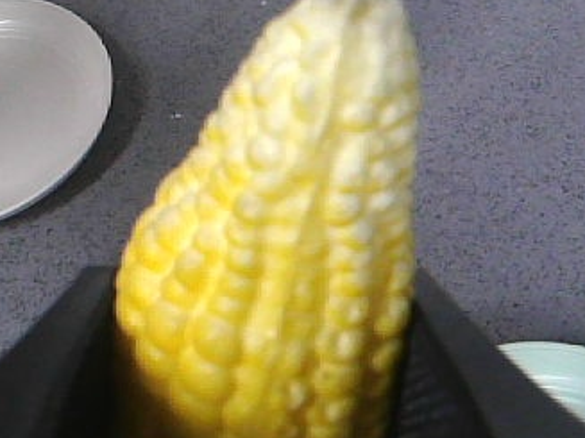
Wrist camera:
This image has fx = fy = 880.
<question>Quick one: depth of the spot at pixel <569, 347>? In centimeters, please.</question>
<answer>48.6 centimeters.</answer>
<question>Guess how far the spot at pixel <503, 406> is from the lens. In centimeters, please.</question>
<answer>8.8 centimeters.</answer>
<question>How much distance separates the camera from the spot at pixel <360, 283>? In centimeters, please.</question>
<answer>10.3 centimeters.</answer>
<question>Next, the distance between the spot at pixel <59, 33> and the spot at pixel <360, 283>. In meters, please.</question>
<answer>0.594 meters.</answer>
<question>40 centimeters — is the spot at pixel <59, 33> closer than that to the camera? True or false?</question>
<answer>False.</answer>
